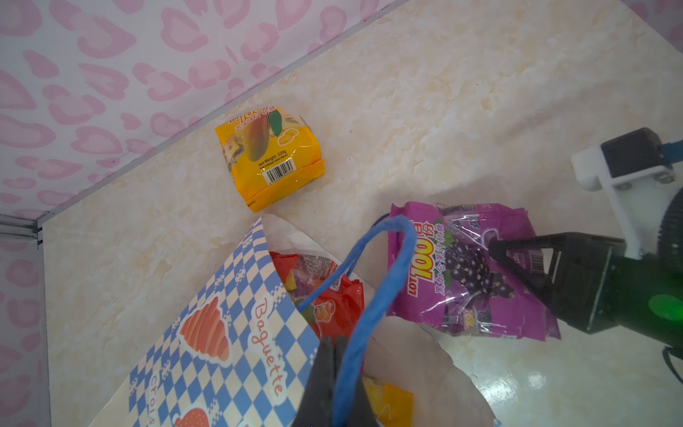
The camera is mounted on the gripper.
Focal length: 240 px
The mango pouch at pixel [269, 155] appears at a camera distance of 13.2 inches.
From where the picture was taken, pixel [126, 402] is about 9.0 inches away.
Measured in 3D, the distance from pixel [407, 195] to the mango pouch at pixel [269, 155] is 8.3 inches.
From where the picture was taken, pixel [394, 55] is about 16.6 inches away.
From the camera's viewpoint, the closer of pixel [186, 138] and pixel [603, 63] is pixel [603, 63].
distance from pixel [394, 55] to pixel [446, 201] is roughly 10.3 inches
